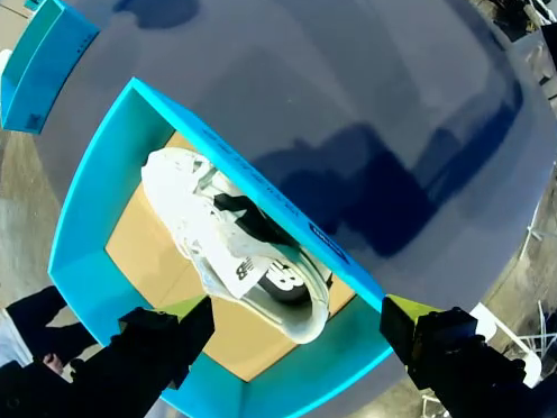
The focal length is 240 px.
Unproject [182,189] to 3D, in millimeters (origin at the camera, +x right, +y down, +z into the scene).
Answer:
(-103, -21, 239)

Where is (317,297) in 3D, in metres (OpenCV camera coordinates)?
(0.038, 0.089, 0.225)

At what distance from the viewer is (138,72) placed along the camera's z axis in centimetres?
31.8

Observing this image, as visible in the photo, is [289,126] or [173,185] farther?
[289,126]

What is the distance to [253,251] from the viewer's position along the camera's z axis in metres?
0.22

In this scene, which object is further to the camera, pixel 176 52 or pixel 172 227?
pixel 176 52

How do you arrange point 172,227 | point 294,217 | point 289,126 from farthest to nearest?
point 289,126 → point 172,227 → point 294,217

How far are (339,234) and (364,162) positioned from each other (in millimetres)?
105

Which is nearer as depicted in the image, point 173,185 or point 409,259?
point 173,185

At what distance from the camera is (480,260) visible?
0.991ft

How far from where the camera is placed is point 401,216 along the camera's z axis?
30.8cm

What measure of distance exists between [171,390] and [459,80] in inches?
26.26

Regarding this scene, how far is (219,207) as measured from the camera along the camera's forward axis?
0.24 m

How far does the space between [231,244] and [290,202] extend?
0.10m

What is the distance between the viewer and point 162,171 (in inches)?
9.79

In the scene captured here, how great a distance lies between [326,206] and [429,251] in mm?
181

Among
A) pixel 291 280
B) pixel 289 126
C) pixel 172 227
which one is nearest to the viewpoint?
pixel 172 227

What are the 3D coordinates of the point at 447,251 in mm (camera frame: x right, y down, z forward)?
(269, 69, 306)

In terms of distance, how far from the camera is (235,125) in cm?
31.4

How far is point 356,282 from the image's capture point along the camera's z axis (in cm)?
18.1

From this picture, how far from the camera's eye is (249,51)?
0.989ft

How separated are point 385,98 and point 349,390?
1.693 ft

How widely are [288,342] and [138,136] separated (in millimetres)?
363
